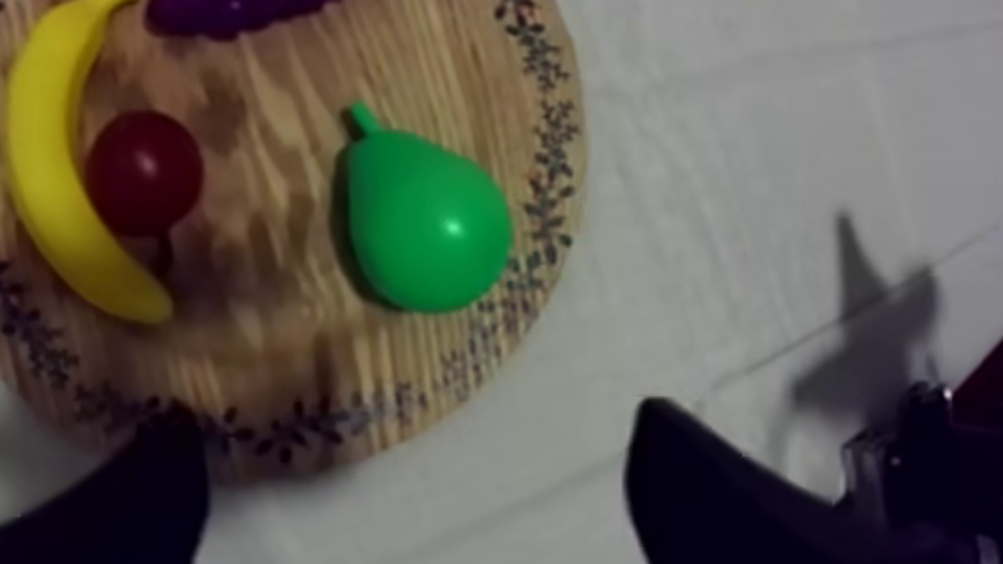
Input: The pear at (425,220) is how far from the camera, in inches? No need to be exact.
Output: 11 in
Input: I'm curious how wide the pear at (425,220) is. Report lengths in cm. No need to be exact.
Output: 8 cm
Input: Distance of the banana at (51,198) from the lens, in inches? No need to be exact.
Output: 11 in
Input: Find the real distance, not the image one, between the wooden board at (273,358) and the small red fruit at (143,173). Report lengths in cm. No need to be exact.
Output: 10 cm
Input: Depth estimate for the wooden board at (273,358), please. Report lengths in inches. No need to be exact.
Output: 13 in
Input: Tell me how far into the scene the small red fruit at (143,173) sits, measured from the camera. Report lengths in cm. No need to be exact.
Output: 28 cm
